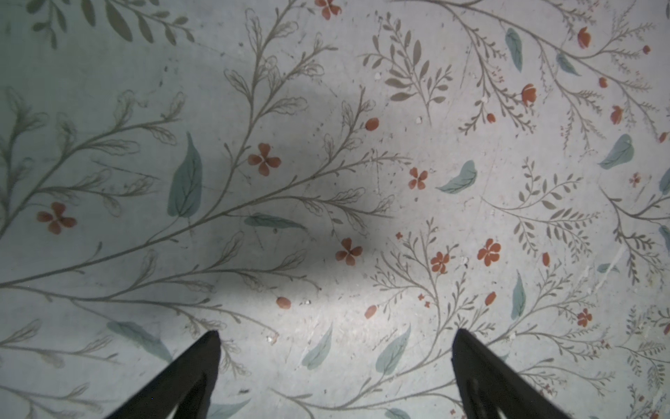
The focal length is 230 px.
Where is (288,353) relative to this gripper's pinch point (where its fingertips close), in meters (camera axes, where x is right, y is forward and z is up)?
(-0.024, 0.032, -0.021)

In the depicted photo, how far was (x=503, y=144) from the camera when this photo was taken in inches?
5.61

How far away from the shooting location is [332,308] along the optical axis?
0.129 meters

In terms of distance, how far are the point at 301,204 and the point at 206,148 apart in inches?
1.94

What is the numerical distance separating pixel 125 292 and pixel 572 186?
266 millimetres

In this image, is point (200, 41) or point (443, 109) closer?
point (200, 41)

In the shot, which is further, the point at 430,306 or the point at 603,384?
the point at 603,384

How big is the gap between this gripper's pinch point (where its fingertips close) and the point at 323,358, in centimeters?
4.6

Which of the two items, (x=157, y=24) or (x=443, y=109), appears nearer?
(x=157, y=24)

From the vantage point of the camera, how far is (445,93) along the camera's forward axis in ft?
0.429

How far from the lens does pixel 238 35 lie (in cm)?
10.6

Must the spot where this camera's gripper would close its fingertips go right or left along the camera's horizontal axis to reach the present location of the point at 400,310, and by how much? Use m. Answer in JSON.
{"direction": "right", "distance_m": 0.039}

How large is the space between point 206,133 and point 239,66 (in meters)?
0.032

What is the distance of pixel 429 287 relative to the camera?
14.1 cm

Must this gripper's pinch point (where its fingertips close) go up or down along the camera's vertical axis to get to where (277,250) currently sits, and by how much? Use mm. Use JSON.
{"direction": "up", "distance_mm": 31}

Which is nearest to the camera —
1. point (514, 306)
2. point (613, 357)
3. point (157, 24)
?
point (157, 24)

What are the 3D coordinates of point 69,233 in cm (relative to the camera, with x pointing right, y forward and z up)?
(-11.2, 9.9, -0.9)

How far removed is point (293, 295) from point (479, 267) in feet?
0.380

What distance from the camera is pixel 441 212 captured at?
5.43 inches

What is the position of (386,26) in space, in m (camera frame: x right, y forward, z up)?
(0.026, 0.120, 0.087)

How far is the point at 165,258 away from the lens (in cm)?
10.8

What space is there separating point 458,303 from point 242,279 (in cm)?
12.9

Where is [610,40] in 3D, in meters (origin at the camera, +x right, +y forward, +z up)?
(0.180, 0.153, 0.103)

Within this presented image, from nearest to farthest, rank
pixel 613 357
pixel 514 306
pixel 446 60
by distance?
pixel 446 60 < pixel 514 306 < pixel 613 357

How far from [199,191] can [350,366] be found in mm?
120

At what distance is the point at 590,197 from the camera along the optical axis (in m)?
0.164

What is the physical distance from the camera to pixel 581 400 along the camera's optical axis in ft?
0.603
